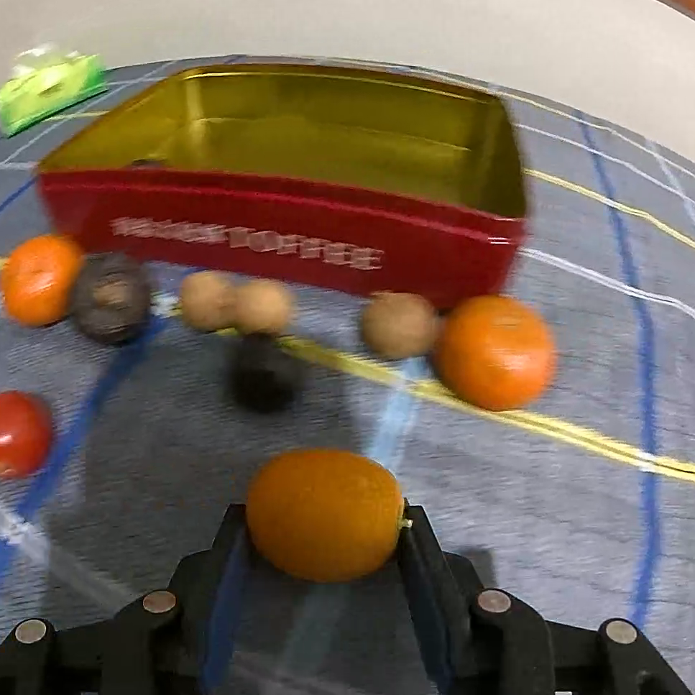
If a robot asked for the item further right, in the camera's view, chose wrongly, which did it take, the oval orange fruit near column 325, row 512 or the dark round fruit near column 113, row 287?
The dark round fruit
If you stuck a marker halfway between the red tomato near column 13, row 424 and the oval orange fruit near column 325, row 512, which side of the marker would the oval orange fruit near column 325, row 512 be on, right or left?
Right
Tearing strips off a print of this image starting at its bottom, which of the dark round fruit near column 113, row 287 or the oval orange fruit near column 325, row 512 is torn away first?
The oval orange fruit
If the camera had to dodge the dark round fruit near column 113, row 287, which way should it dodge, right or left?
Right
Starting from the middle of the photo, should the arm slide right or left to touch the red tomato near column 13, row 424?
Left
